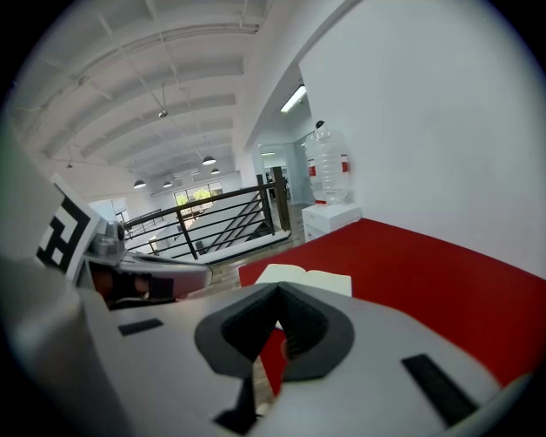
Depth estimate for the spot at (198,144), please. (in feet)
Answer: about 16.4 feet
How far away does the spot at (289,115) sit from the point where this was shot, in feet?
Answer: about 13.2 feet
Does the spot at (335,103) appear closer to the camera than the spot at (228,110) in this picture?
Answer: yes
